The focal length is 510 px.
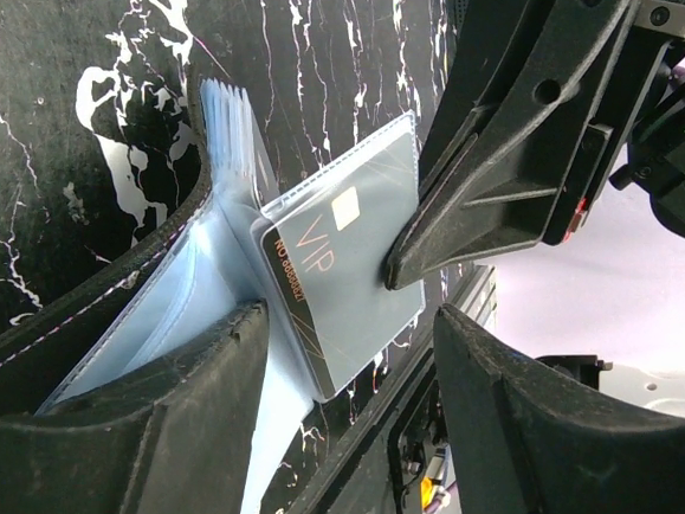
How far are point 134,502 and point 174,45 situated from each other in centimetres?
16.9

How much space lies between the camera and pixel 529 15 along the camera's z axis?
0.17 meters

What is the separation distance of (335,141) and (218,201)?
185 millimetres

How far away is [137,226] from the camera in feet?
0.58

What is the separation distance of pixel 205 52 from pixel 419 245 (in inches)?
4.62

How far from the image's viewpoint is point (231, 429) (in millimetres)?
107

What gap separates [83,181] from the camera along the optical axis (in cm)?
15.7

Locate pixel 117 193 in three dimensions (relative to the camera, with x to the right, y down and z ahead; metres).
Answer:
(-0.073, -0.021, 0.168)

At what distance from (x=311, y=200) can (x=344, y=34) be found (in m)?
0.22

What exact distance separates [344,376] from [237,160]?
0.276ft

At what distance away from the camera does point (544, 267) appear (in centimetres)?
68.0

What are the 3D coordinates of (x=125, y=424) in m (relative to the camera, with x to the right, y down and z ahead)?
(-0.026, 0.020, 0.062)

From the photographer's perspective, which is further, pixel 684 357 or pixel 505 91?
pixel 684 357

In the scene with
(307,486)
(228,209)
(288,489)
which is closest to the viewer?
(228,209)

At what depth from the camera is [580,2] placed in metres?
0.16

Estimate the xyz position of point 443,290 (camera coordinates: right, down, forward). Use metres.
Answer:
(0.100, 0.033, 0.505)

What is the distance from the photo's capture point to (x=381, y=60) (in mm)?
360

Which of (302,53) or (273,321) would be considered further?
(302,53)

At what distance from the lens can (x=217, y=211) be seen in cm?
12.6

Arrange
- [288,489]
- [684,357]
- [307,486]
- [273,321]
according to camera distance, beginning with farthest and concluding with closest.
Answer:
[684,357] > [307,486] > [288,489] > [273,321]

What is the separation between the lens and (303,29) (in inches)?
10.55

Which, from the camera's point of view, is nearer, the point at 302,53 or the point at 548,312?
the point at 302,53
